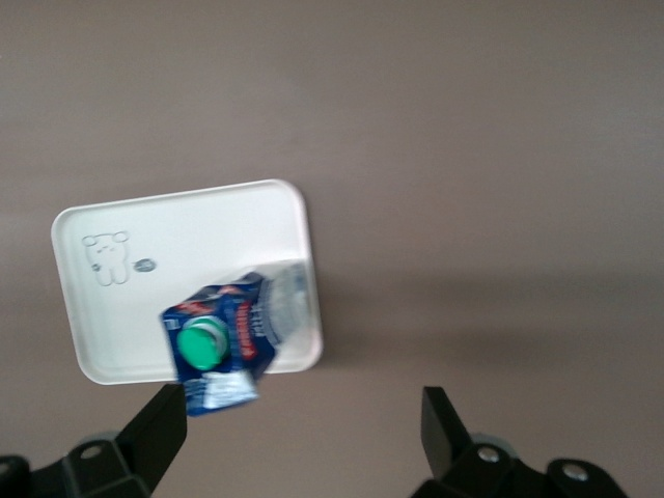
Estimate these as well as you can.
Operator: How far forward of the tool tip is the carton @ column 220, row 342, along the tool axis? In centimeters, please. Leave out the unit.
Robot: 12.6
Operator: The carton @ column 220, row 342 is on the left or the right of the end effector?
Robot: left
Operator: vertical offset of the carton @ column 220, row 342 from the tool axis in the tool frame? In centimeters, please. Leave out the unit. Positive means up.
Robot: -2.2
